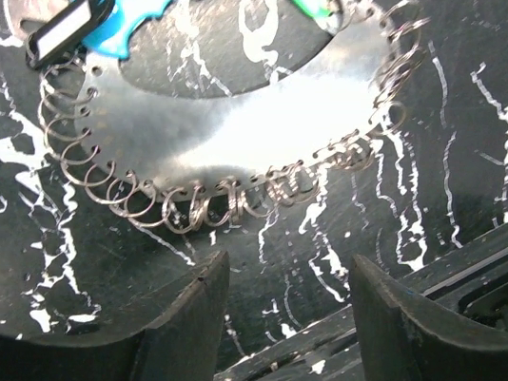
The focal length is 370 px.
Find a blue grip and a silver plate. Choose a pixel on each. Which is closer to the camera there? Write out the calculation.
Blue grip: pixel (138, 3), depth ≈ 16.3 cm
Silver plate: pixel (182, 142), depth ≈ 19.0 cm
Comparison: 16.3 < 19.0
Closer to the camera: blue grip
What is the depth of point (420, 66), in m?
0.224
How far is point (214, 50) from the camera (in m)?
0.185
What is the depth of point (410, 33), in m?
0.216
